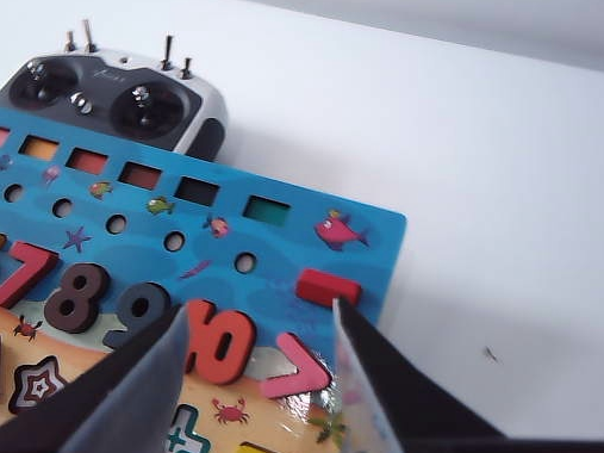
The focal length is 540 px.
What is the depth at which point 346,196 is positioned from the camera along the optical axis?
38.7 centimetres

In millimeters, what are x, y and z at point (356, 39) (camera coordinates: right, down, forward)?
(51, -175, 507)

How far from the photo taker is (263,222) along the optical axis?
30.2cm

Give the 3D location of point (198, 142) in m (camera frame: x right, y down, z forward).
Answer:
(-0.070, -0.057, 0.366)

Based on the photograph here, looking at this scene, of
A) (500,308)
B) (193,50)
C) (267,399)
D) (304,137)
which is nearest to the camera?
(267,399)

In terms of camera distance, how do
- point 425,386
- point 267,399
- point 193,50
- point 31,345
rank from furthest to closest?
1. point 193,50
2. point 31,345
3. point 267,399
4. point 425,386

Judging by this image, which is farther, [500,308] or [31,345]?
[500,308]

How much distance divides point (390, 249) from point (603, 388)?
137mm

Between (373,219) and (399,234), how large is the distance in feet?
0.05

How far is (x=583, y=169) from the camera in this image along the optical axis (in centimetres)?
39.4

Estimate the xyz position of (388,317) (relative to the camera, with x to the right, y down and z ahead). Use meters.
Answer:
(0.052, 0.054, 0.326)

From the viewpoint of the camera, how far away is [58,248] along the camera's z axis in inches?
12.37

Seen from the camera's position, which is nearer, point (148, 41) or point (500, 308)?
point (500, 308)

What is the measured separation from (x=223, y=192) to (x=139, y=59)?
0.524ft

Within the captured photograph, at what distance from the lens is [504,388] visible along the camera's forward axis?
297mm

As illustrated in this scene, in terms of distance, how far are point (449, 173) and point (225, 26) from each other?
0.27m

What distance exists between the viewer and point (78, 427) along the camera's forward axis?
7.7cm

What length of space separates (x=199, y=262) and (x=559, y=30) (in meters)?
0.38

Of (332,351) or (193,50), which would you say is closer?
(332,351)

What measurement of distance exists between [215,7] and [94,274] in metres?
0.36

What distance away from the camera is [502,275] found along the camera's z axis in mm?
341

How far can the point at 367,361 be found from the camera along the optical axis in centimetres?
9.0

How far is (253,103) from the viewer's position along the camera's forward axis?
17.88 inches
